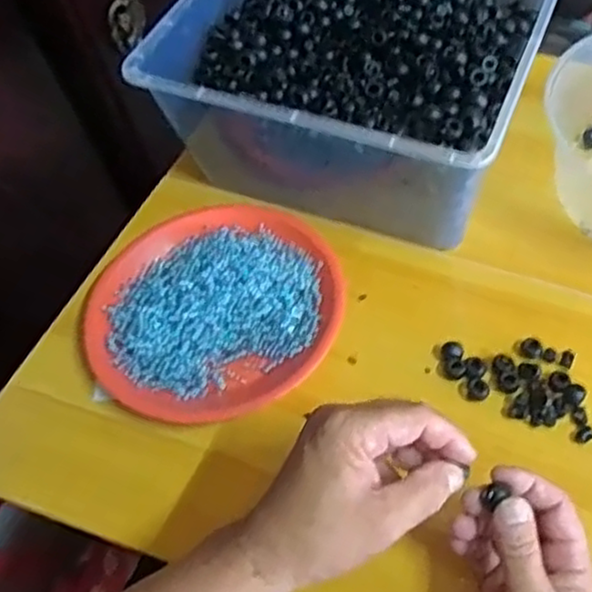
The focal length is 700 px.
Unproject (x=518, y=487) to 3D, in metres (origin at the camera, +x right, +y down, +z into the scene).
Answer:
(0.134, 0.115, 0.410)

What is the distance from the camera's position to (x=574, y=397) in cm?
50.3

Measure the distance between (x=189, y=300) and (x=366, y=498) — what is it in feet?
0.839

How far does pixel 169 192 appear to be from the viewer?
69.3 centimetres

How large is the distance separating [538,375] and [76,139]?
0.532 metres

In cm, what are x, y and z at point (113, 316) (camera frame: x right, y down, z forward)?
(-13.7, 1.4, 58.4)

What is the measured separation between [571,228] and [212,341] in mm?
319

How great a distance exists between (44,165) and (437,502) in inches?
21.62

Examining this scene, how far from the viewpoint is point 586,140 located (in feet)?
2.127

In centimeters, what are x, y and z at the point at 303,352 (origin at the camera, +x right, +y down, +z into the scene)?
(0.8, 4.3, 55.5)

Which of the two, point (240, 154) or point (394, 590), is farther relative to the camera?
point (240, 154)

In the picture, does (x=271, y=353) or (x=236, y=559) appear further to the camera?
(x=271, y=353)

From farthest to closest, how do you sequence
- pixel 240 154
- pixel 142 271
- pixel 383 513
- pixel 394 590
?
1. pixel 240 154
2. pixel 142 271
3. pixel 394 590
4. pixel 383 513

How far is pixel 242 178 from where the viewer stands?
68.9cm

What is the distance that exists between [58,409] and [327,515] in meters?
0.272

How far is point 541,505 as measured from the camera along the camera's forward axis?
0.409 metres

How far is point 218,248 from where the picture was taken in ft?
1.963

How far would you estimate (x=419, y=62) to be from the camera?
22.98 inches

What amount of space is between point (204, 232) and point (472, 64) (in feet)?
0.885

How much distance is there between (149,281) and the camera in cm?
59.3

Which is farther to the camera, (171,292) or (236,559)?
(171,292)

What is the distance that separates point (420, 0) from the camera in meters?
0.616

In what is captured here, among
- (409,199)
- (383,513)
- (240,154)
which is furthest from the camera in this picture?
(240,154)
